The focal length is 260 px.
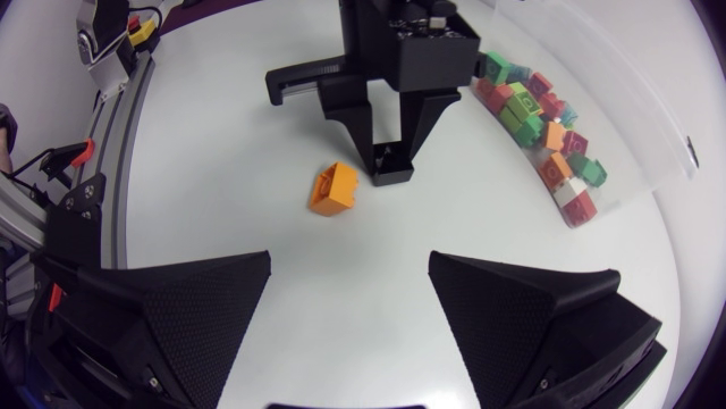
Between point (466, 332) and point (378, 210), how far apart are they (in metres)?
0.149

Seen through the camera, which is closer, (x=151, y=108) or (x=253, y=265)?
(x=253, y=265)

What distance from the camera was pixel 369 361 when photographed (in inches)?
6.16

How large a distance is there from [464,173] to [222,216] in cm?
22.9

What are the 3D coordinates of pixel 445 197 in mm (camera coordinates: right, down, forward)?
(84, 5, 225)

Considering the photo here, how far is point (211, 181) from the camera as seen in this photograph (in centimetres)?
21.7

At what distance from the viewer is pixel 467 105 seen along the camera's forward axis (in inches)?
11.49

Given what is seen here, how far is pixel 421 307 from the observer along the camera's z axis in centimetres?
17.8

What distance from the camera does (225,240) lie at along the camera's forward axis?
0.631 feet

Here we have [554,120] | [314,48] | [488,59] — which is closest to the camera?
[554,120]

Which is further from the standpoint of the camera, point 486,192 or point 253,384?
point 486,192

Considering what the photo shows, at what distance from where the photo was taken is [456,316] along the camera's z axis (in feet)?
0.254

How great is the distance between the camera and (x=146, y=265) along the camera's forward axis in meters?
0.172

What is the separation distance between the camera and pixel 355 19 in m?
0.132

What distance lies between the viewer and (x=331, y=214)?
0.203m

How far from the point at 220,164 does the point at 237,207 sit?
0.175 ft

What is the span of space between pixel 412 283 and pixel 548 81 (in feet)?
0.768

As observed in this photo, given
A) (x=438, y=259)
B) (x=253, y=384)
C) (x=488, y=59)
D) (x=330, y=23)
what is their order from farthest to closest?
(x=330, y=23) > (x=488, y=59) > (x=253, y=384) > (x=438, y=259)

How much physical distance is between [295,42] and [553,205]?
0.410 metres

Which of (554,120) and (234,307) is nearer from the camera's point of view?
(234,307)

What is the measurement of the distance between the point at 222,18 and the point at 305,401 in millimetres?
619

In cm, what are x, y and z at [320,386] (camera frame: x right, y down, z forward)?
(-2.3, 13.9, 14.5)

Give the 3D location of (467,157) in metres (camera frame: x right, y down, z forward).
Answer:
(0.120, -0.036, 0.250)
